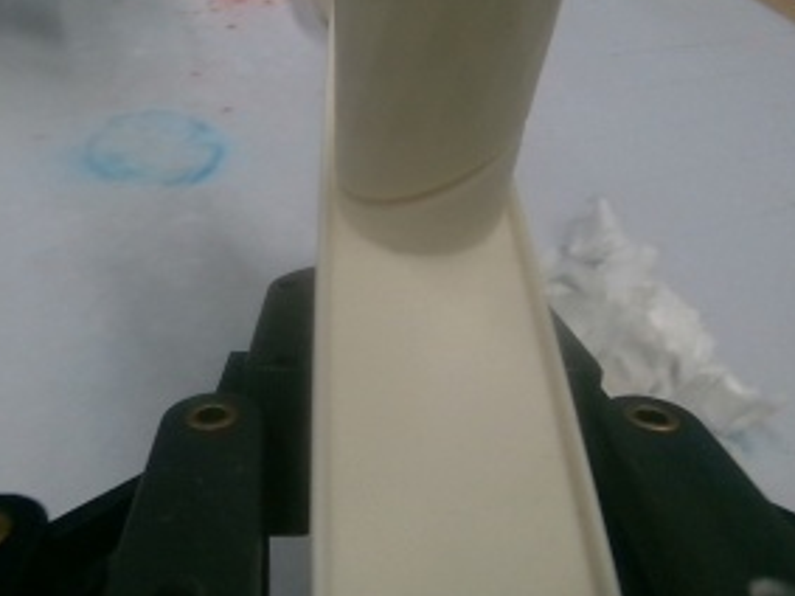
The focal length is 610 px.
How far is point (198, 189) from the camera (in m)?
0.21
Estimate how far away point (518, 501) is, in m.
0.07
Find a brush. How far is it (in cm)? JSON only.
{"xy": [442, 386], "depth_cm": 7.8}
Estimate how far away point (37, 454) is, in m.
0.15
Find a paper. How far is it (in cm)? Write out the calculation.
Pixel: (639, 319)
Endpoints: (564, 238), (741, 452)
Span in the image = √((741 − 564)² + (452 − 238)²) = 278 px
Real span ≈ 8.6 cm
Distance = focal length × real span / span in the image = 610 × 8.6 / 278 = 18.9 cm
